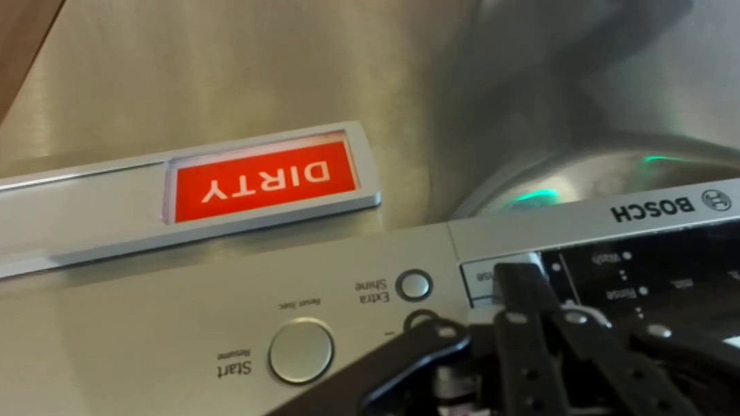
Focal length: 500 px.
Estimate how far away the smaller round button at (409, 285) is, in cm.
17.6
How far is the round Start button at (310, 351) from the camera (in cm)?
16.7
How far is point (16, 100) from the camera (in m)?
0.27
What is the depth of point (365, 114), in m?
0.27
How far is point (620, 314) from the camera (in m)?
0.18
